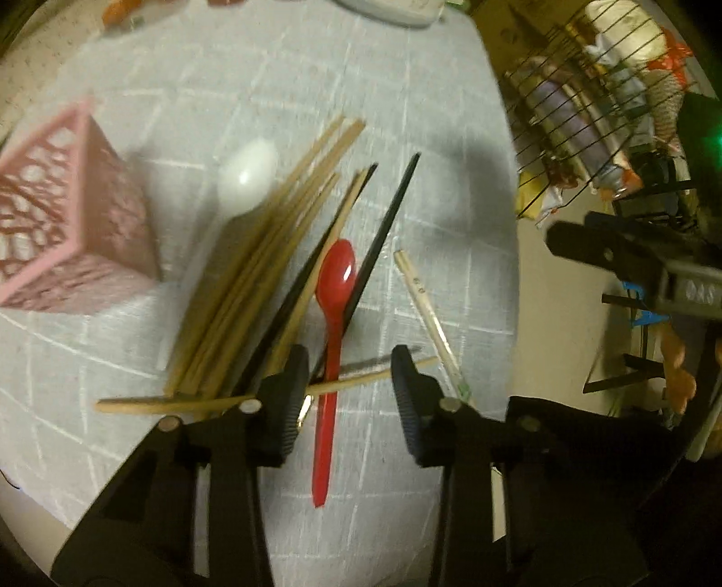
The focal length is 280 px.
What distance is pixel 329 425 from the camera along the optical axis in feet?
0.537

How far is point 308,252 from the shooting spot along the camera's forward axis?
0.180 meters

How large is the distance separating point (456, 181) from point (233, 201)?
7.45 inches

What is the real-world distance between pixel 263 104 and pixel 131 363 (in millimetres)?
216

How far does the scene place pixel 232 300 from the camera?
0.158 m

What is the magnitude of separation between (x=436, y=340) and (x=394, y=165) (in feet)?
0.469

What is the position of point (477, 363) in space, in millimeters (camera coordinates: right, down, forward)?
(107, 66, 208)

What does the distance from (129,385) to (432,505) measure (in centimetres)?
25.9

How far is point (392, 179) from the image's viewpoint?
0.208 meters

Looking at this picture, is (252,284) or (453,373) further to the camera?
(453,373)

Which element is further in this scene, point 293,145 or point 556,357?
point 556,357

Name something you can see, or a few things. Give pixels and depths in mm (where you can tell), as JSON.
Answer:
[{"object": "red spoon", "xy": [332, 325], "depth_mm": 171}, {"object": "pink holder", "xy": [68, 225]}, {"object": "white spoon", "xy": [246, 174], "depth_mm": 157}]

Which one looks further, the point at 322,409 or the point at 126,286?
the point at 322,409

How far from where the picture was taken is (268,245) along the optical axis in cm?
17.0

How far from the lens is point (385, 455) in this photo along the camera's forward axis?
0.175 metres

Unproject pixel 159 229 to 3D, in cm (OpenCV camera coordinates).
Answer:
(-12.5, -3.7, 15.1)

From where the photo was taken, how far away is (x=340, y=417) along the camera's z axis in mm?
171

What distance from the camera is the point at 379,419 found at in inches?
7.01
